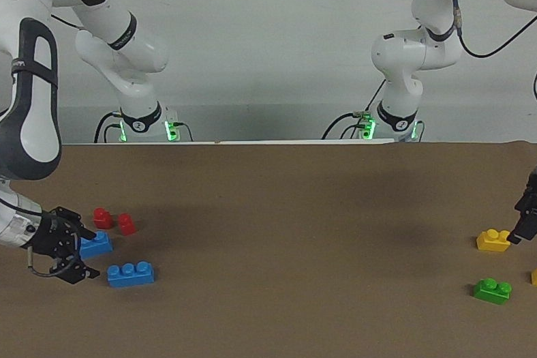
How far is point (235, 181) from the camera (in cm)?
115.9
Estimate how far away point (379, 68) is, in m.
1.159
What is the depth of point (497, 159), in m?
1.223
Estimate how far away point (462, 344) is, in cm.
89.6
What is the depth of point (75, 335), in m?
0.898
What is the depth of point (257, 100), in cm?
189.1
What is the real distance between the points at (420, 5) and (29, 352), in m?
1.192
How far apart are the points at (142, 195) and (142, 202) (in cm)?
2.8
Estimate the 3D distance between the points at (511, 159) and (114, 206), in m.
1.129
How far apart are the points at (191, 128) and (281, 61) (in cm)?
53.4
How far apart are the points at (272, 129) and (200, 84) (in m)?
0.411
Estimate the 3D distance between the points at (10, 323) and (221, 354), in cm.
46.7
